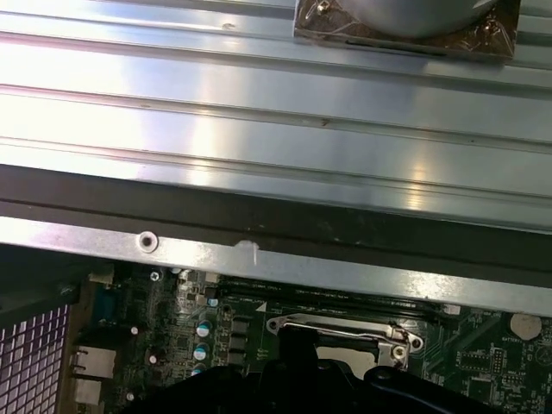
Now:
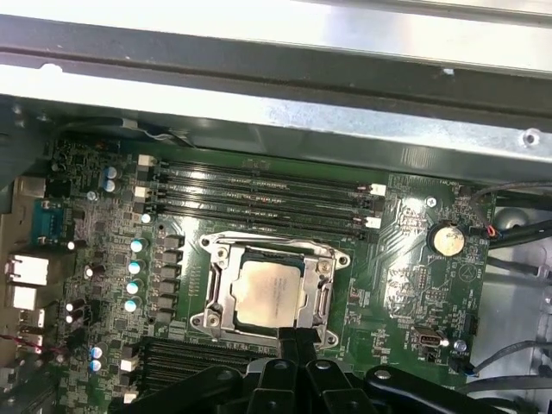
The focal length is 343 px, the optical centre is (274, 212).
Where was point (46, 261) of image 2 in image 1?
[113, 353]
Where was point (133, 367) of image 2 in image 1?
out of view
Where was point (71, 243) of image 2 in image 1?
[134, 328]
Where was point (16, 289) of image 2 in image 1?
[80, 382]
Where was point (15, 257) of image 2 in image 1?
[81, 348]
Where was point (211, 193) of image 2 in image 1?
hidden
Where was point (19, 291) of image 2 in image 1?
[82, 384]
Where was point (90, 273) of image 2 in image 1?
[153, 360]
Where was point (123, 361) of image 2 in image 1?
out of view
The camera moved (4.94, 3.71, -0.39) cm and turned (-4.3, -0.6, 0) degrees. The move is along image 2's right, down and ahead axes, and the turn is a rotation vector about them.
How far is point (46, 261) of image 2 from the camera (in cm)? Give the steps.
Same point in image 1: (113, 353)
Lens distortion: small
Corrected for the turn = (113, 353) rotated by (4.3, 0.6, 0) degrees = (122, 323)
Shift in x = 122 - 46 = 76 px
Pixels from centre = 122 - 274 = -152 px
Depth = (focal length * move right - pixels from centre * move ahead) / shift = (343 * 4.94 - (-152) * (-0.39)) / 76 = (1694.42 - 59.28) / 76 = 1635.14 / 76 = 21.5 cm
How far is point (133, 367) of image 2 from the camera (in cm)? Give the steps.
Same point in image 1: out of view, so can't triangulate
Estimated depth ~ 22.6 cm
